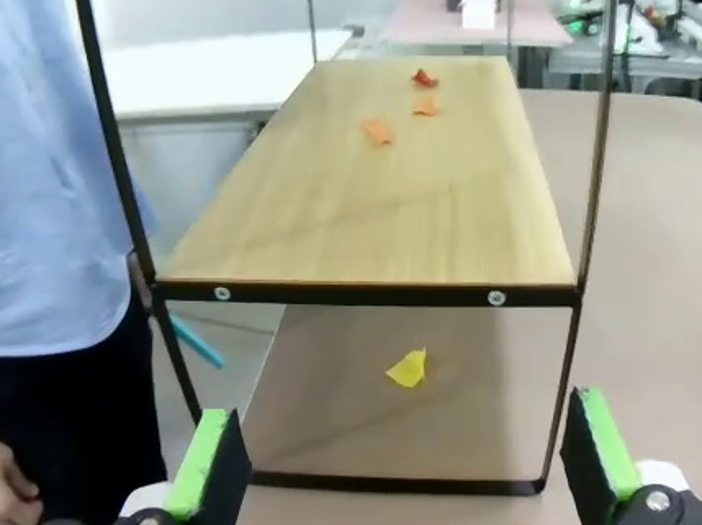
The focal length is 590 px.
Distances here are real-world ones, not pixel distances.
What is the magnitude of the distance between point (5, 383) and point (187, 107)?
71.7 cm

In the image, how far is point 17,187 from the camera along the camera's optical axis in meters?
0.42

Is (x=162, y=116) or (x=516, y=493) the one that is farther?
(x=162, y=116)

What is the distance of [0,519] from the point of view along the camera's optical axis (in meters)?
0.42

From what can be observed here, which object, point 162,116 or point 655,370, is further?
point 162,116

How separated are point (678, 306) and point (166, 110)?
0.92 metres

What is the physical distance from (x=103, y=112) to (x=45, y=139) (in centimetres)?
27.2

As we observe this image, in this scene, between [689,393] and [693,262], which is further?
[693,262]

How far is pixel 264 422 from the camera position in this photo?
0.41m

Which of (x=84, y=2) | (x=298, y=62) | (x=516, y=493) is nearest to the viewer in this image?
(x=84, y=2)

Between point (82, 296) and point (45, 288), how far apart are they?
0.04m

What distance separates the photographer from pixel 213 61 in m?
1.32

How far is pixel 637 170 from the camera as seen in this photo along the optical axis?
689mm

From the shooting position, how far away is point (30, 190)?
436mm

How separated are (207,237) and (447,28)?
1734 mm

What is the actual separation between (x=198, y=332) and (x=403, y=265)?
1.66m

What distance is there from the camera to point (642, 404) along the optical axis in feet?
1.26

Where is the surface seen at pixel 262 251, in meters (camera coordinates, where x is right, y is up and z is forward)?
(-0.044, 0.006, 0.292)

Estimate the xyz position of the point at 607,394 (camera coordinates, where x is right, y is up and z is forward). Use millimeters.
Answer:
(186, -98, 398)

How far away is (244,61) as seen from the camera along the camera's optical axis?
127.9 cm

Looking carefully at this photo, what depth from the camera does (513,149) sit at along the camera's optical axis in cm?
37.2

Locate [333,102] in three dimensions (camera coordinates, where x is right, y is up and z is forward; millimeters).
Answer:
(-15, 132, 475)

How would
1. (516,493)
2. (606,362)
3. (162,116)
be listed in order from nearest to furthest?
1. (516,493)
2. (606,362)
3. (162,116)
